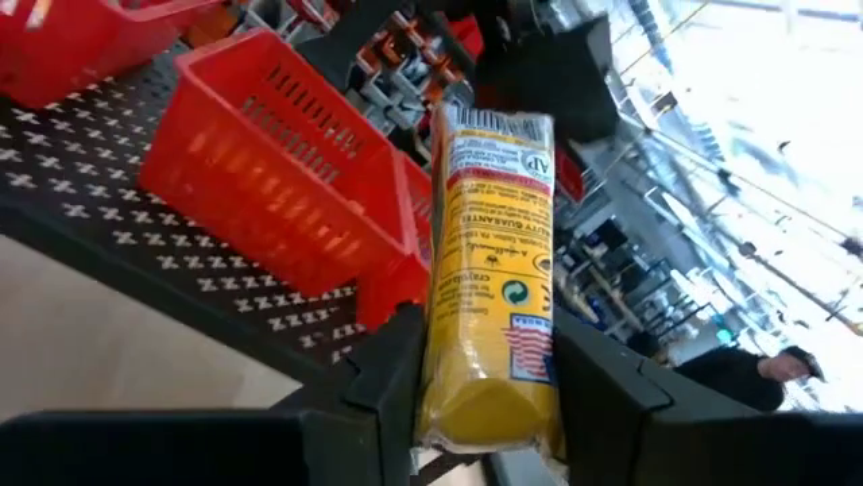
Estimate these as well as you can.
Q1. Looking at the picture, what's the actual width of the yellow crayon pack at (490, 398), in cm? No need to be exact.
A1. 3

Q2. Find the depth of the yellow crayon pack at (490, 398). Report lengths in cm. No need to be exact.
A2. 8

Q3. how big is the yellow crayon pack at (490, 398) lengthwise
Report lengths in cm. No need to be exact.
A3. 8

